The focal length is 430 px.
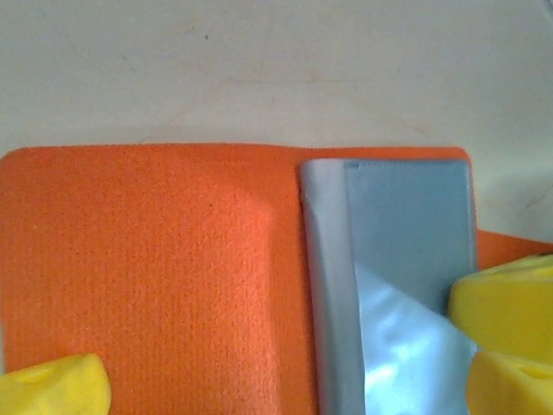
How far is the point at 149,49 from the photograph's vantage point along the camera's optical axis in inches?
4.26

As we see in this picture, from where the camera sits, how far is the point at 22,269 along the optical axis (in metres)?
0.09

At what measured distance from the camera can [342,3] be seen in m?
0.14

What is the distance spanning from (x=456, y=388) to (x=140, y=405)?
9.8 cm

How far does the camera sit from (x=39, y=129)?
9.5cm

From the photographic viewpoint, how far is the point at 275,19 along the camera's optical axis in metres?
0.13

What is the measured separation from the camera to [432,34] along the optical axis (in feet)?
0.51

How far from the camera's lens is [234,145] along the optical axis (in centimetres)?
11.6

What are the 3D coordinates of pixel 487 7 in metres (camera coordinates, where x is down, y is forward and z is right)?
(-0.080, 0.170, 0.084)

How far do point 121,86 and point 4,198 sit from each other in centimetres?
3.7

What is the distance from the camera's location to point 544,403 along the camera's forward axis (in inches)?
2.66

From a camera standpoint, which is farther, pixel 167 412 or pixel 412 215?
pixel 412 215

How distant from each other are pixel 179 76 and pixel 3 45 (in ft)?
0.13

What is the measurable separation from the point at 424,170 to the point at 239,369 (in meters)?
0.08

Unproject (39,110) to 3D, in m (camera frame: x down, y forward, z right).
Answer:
(-0.022, 0.096, -0.053)

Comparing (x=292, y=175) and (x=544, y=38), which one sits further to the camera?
(x=544, y=38)

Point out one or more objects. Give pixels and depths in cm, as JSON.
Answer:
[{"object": "wallet", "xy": [145, 283], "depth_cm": 10.2}]

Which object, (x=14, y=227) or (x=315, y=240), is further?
(x=315, y=240)
